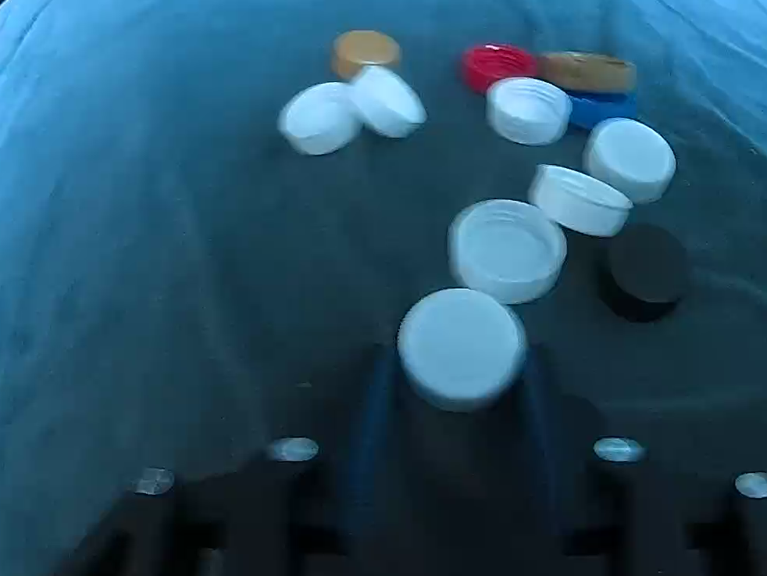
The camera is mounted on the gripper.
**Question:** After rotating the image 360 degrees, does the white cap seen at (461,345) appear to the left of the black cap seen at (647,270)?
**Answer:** Yes.

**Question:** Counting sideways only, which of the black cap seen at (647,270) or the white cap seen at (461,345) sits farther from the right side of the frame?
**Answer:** The white cap.

